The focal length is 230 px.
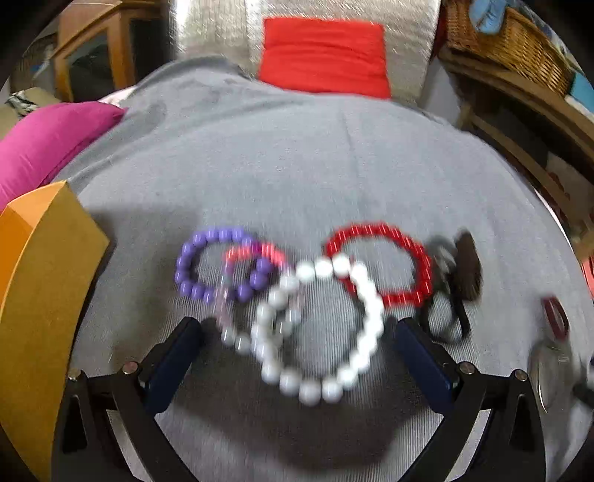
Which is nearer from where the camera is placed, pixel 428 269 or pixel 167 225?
pixel 428 269

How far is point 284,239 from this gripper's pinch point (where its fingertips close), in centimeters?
4.5

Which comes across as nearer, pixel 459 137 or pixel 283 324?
pixel 283 324

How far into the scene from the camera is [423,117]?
0.39m

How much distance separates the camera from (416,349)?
7.8 cm

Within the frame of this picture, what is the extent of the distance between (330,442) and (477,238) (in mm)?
183

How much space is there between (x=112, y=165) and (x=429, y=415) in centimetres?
38.9

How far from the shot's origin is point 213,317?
0.11m

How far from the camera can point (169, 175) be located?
0.18 meters

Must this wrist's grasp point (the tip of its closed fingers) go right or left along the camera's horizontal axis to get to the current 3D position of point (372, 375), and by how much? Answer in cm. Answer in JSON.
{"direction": "right", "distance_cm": 3.5}

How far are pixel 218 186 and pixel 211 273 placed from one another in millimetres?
82

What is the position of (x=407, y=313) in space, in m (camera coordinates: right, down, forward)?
(0.059, 0.031, 0.108)

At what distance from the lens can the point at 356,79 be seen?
0.49m

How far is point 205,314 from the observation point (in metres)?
0.11

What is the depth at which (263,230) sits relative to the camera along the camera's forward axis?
0.14 m

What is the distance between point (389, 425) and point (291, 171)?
19.0cm

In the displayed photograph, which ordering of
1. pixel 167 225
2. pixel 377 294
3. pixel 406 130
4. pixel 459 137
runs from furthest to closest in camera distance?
pixel 459 137 → pixel 406 130 → pixel 167 225 → pixel 377 294

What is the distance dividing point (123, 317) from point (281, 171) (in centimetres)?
16.2

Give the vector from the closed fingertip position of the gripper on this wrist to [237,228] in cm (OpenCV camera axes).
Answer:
(-3.8, -5.1, 1.0)

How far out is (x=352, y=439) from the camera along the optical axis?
0.234ft

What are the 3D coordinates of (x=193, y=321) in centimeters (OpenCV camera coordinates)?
(-4.8, 3.1, 9.5)

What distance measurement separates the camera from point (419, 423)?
0.236 ft

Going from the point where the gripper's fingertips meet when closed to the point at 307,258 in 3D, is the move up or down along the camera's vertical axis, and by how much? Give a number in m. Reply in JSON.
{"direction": "up", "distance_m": 0.032}

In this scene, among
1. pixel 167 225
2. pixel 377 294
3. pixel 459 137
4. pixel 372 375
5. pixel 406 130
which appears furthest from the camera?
pixel 459 137

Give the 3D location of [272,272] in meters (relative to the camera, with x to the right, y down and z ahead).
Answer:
(-0.013, 0.010, 0.122)

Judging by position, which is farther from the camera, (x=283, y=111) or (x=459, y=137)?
(x=459, y=137)

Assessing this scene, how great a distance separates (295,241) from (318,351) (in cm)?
6.5
